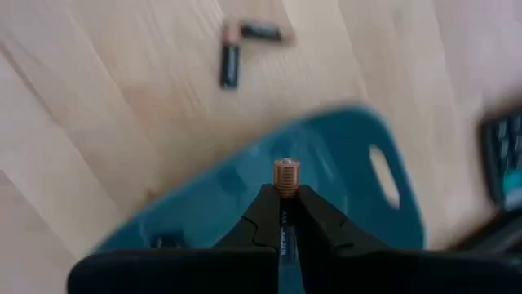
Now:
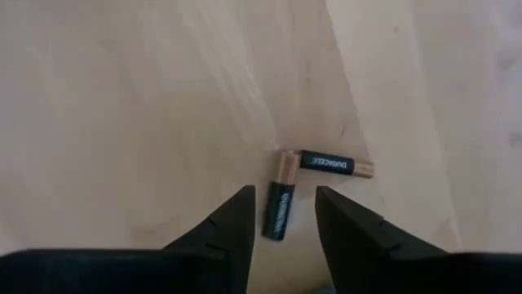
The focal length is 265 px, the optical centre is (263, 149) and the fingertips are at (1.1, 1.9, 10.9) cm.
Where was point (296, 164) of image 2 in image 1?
[238, 31]
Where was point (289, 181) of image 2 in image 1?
[235, 43]
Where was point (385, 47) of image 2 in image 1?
out of view
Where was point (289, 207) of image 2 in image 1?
[237, 65]
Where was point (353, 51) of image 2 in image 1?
out of view
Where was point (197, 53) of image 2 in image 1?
out of view
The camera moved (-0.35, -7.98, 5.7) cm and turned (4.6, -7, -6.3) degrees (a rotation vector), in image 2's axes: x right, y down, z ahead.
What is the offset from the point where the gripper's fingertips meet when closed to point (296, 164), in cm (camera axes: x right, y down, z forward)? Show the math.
Match in image 1: (238, 31)
Lens distortion: small
Corrected for the turn = (238, 31) rotated by (-4.6, 7, 6.3) degrees = (282, 56)
Disparity in y = 56 - 164 = -108 px
Pixels from centre = 56 - 149 = -93 px
Depth = (focal length · move down - pixels from centre · move ahead) / disparity = (265 · (-7.98) - (-93) · 5.7) / (-108) = (-2114.7 - (-530.1)) / (-108) = -1584.6 / (-108) = 14.7 cm
Right of the camera = (x - centre x) · depth / focal length = (296 - 263) · 14.7 / 265 = 1.8 cm
Down from the camera = (y - centre y) · depth / focal length = (164 - 149) · 14.7 / 265 = 0.8 cm
From the fingertips = (right, down, depth) - fingertips = (1.8, 0.8, 14.7) - (1.1, 1.9, 10.9) = (0.7, -1.1, 3.8) cm
Between the fingers? no
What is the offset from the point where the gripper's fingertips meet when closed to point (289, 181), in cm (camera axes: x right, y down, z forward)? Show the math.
Match in image 1: (235, 43)
Lens distortion: small
Corrected for the turn = (235, 43) rotated by (-4.6, 7, 6.3) degrees = (278, 67)
Disparity in y = 67 - 181 = -114 px
Pixels from centre = 67 - 149 = -82 px
Depth = (focal length · move down - pixels from centre · move ahead) / disparity = (265 · (-7.98) - (-82) · 5.7) / (-114) = (-2114.7 - (-467.4)) / (-114) = -1647.3 / (-114) = 14.4 cm
Right of the camera = (x - centre x) · depth / focal length = (289 - 263) · 14.4 / 265 = 1.4 cm
Down from the camera = (y - centre y) · depth / focal length = (181 - 149) · 14.4 / 265 = 1.7 cm
From the fingertips = (right, down, depth) - fingertips = (1.4, 1.7, 14.4) - (1.1, 1.9, 10.9) = (0.3, -0.2, 3.5) cm
Between the fingers? no
